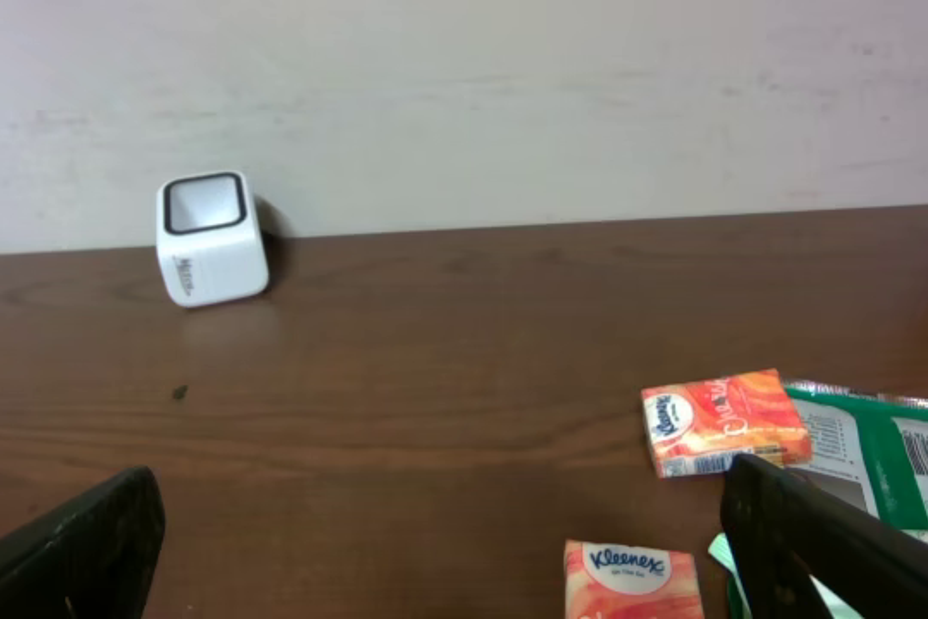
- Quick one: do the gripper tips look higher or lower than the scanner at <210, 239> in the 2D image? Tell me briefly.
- The gripper tips are lower in the 2D image.
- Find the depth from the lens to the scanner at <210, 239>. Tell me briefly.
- The depth is 0.480 meters.
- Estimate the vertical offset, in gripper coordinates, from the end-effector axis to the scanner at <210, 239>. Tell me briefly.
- Shift 0.075 meters down.
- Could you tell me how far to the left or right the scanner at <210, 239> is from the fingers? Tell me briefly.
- Maybe 0.193 meters to the left.
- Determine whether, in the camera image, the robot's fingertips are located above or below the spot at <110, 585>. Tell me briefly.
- The robot's fingertips appear above the spot at <110, 585> in the camera image.
